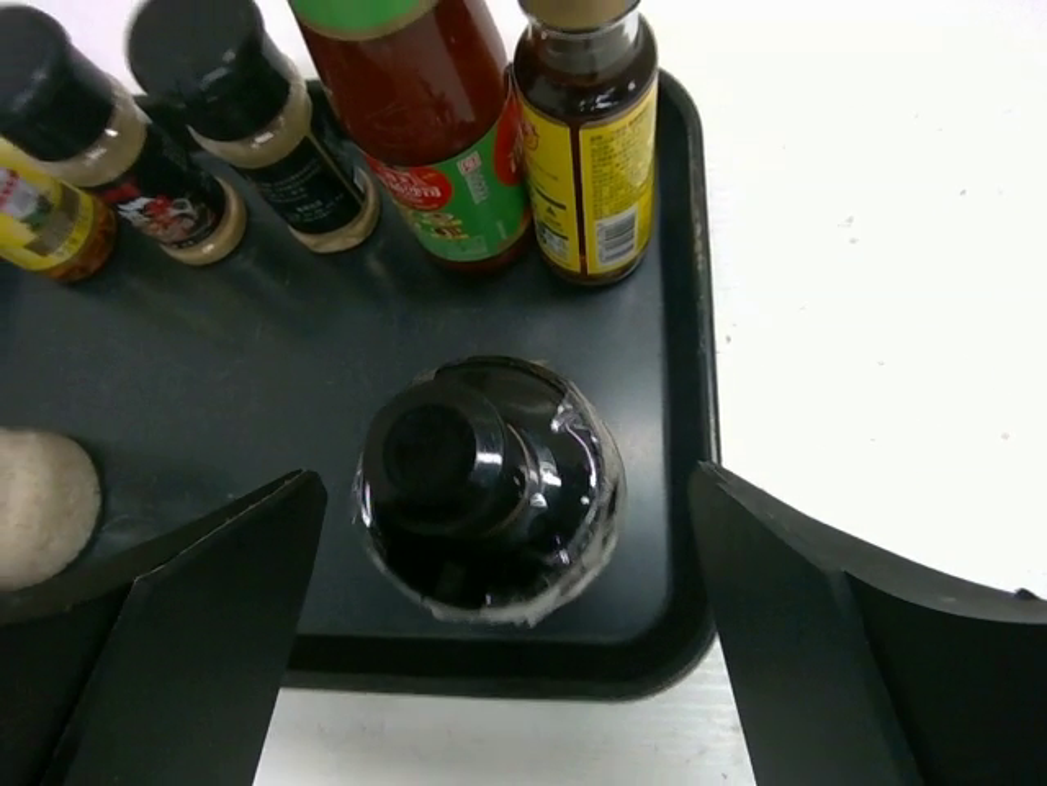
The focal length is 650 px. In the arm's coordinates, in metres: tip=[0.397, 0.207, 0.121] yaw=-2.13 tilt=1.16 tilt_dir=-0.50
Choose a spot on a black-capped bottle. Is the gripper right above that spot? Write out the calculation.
Black-capped bottle: at (493, 475)
Where the gripper would land: (504, 482)
Error right in the image ≈ 0.005 m
Error up in the image ≈ -0.005 m
Image right, in the arm's axes = (cos(yaw), sin(yaw)) = (cos(-2.13), sin(-2.13)) = (-0.531, -0.848)
Image up, in the arm's axes = (-sin(yaw), cos(yaw)) = (0.848, -0.531)
Move = error right × image right + error up × image up = 0.005 × (-0.531, -0.848) + (-0.005) × (0.848, -0.531) = (-0.007, -0.002) m
New position = tip + move = (0.397, 0.207) + (-0.007, -0.002) = (0.390, 0.205) m
Distance to move = √((-0.007)² + (-0.002)²) = 0.007 m
Lined up (within 0.02 m)? 0.007 < 0.02, so yes
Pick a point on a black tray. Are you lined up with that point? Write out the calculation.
Black tray: at (205, 383)
Where the gripper would land: (504, 482)
Error right in the image ≈ -0.146 m
Error up in the image ≈ 0.060 m
Image right, in the arm's axes = (cos(yaw), sin(yaw)) = (cos(-2.13), sin(-2.13)) = (-0.531, -0.848)
Image up, in the arm's axes = (-sin(yaw), cos(yaw)) = (0.848, -0.531)
Move = error right × image right + error up × image up = -0.146 × (-0.531, -0.848) + 0.060 × (0.848, -0.531) = (0.128, 0.092) m
New position = tip + move = (0.397, 0.207) + (0.128, 0.092) = (0.525, 0.299) m
Distance to move = √(0.128² + 0.092²) = 0.158 m
Lined up (within 0.02 m)? 0.158 ≥ 0.02, so no
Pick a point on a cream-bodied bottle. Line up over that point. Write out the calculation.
Cream-bodied bottle: at (67, 113)
Where the gripper would land: (504, 482)
Error right in the image ≈ -0.136 m
Error up in the image ≈ 0.117 m
Image right, in the arm's axes = (cos(yaw), sin(yaw)) = (cos(-2.13), sin(-2.13)) = (-0.531, -0.848)
Image up, in the arm's axes = (-sin(yaw), cos(yaw)) = (0.848, -0.531)
Move = error right × image right + error up × image up = -0.136 × (-0.531, -0.848) + 0.117 × (0.848, -0.531) = (0.171, 0.053) m
New position = tip + move = (0.397, 0.207) + (0.171, 0.053) = (0.568, 0.260) m
Distance to move = √(0.171² + 0.053²) = 0.179 m
Lined up before the move (within 0.02 m)? 0.179 ≥ 0.02, so no
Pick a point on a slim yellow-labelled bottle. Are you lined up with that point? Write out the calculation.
Slim yellow-labelled bottle: at (56, 228)
Where the gripper would land: (504, 482)
Error right in the image ≈ -0.199 m
Error up in the image ≈ 0.120 m
Image right, in the arm's axes = (cos(yaw), sin(yaw)) = (cos(-2.13), sin(-2.13)) = (-0.531, -0.848)
Image up, in the arm's axes = (-sin(yaw), cos(yaw)) = (0.848, -0.531)
Move = error right × image right + error up × image up = -0.199 × (-0.531, -0.848) + 0.120 × (0.848, -0.531) = (0.207, 0.105) m
New position = tip + move = (0.397, 0.207) + (0.207, 0.105) = (0.604, 0.312) m
Distance to move = √(0.207² + 0.105²) = 0.232 m
Lined up (within 0.02 m)? 0.232 ≥ 0.02, so no
